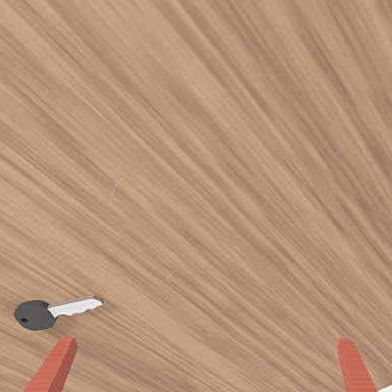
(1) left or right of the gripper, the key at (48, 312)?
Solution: My answer: left.
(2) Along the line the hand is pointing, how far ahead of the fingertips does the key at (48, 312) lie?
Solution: About 2.7 in.
